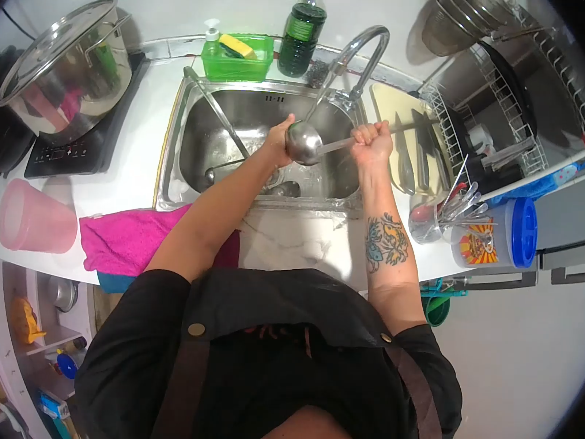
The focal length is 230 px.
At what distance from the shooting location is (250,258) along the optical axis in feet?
1.271

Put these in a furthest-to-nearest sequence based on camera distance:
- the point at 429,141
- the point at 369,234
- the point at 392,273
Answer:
the point at 429,141
the point at 369,234
the point at 392,273

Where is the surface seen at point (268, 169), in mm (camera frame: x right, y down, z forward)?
(-41, -88, 391)

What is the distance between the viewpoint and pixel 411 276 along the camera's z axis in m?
0.306

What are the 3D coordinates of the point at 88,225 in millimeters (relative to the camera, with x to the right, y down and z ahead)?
(-395, 11, 305)

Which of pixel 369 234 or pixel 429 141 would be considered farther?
pixel 429 141

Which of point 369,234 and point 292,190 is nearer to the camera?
point 369,234

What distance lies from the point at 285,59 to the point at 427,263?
0.625 metres

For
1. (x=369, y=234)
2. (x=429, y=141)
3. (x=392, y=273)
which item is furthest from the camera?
(x=429, y=141)

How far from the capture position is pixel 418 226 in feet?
1.493

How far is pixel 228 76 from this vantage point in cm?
43.7

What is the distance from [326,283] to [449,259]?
45.3cm

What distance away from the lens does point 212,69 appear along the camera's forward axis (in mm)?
412

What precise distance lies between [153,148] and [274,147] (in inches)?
9.78

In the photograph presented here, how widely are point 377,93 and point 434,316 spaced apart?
62.24 inches

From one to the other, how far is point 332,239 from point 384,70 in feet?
1.692

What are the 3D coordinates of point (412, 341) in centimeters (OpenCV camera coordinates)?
(14.3, 14.1, 20.9)

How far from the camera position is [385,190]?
1.148 feet

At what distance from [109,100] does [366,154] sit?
0.515 metres

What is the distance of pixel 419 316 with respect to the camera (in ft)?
0.856

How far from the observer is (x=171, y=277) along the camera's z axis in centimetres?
20.9

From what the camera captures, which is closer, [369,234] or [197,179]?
[369,234]

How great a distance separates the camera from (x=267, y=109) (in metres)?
0.680
